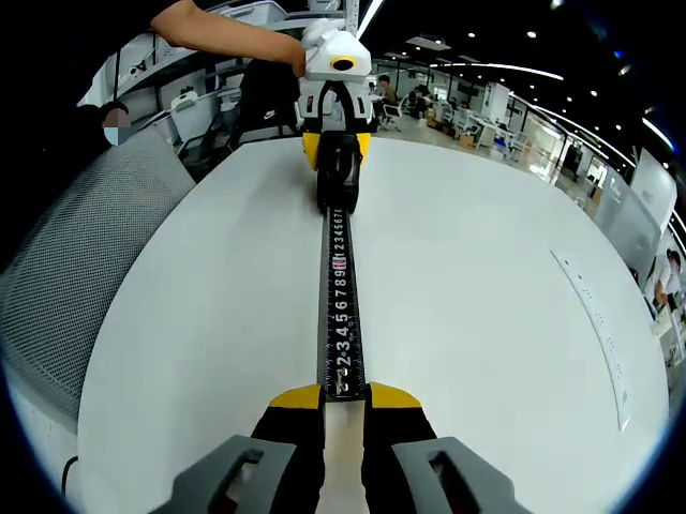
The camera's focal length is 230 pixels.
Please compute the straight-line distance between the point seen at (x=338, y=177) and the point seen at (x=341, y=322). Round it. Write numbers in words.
Fifteen centimetres.

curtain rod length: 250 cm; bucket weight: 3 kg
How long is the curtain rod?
The curtain rod is 250 cm long.

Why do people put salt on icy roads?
Salt lowers the freezing point of water, which helps the ice melt.

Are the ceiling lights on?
Yes, the ceiling lights are on.

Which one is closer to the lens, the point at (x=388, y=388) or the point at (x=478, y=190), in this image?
The point at (x=388, y=388).

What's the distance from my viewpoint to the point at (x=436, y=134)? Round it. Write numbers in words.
Three hundred sixty-four centimetres.

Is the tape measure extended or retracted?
The tape measure is extended, with its black strip pulled out across the table.

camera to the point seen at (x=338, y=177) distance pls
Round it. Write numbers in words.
Twenty-one centimetres.

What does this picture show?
A wide-angle view in an office shows a gripper holding one end of a black measuring strip over a white table, while a second gripper device holds the other end and a white ruler lies to the right.

